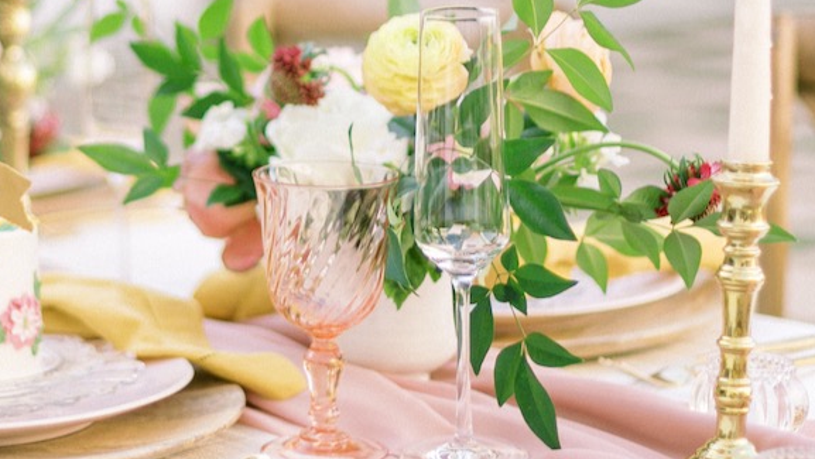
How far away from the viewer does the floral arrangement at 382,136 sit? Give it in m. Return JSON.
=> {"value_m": 1.64}
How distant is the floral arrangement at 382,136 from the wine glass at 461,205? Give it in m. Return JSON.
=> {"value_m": 0.15}
